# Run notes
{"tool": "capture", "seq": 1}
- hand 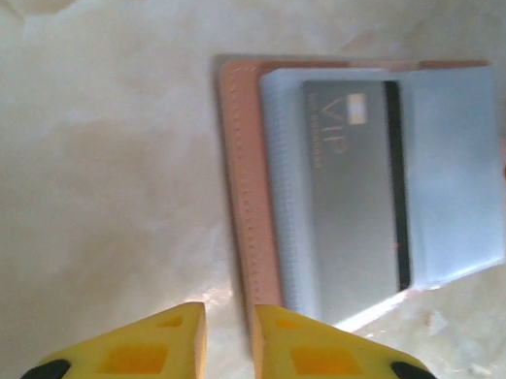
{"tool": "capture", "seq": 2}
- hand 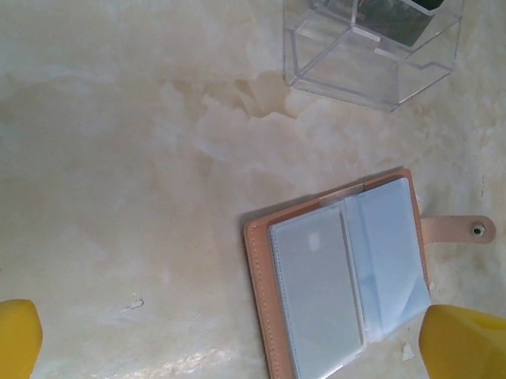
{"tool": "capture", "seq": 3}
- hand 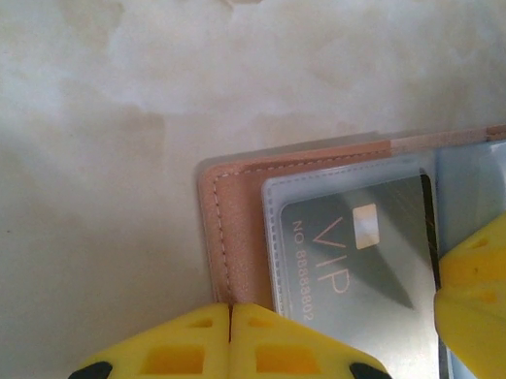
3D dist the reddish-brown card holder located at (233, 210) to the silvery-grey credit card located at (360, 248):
0.04 m
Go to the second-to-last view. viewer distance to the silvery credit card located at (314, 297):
0.22 m
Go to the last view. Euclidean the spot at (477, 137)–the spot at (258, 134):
0.08 m
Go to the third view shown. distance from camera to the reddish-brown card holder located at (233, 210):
0.09 m
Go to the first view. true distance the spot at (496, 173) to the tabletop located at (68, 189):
0.20 m
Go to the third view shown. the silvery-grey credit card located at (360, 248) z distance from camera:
0.11 m
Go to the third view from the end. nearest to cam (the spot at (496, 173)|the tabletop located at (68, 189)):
The tabletop located at (68, 189)
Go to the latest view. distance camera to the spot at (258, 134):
0.10 m
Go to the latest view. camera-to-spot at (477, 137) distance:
0.14 m
